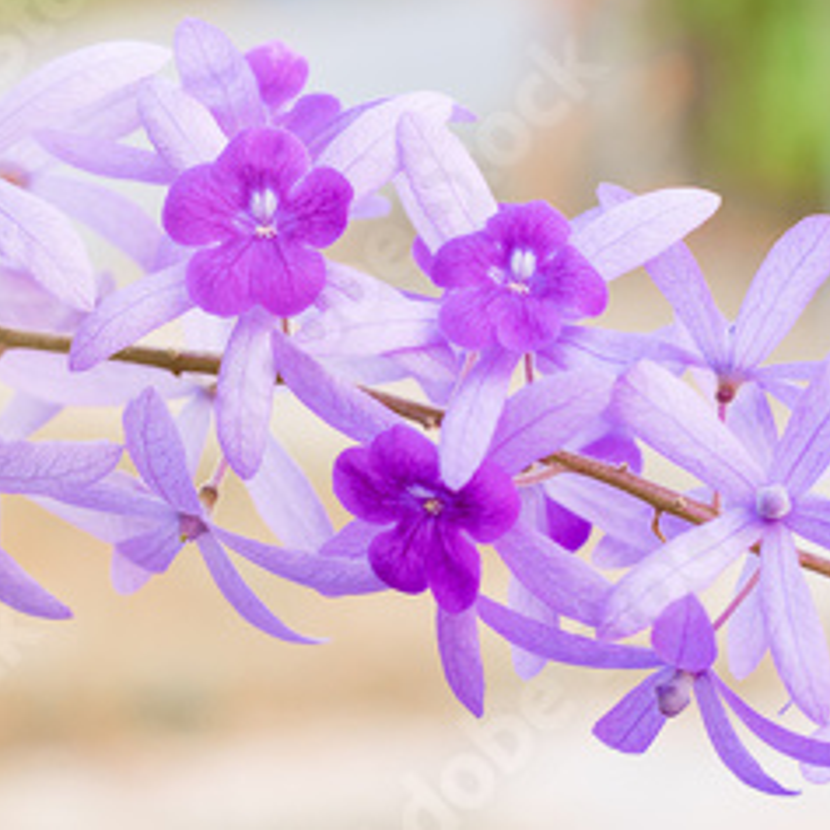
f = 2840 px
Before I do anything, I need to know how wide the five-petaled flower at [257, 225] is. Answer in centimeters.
Around 1.7cm, I'd say.
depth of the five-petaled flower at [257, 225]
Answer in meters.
The five-petaled flower at [257, 225] sits about 0.247m away.
